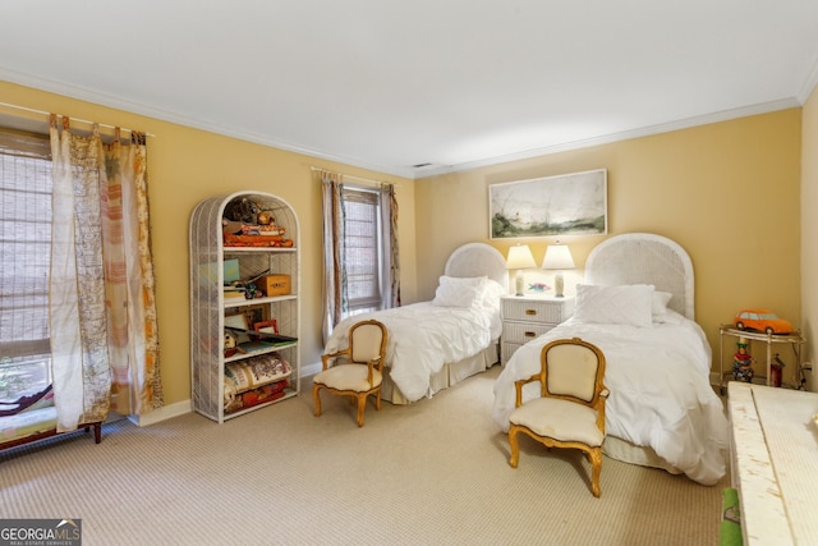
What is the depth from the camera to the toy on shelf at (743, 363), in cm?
335.4
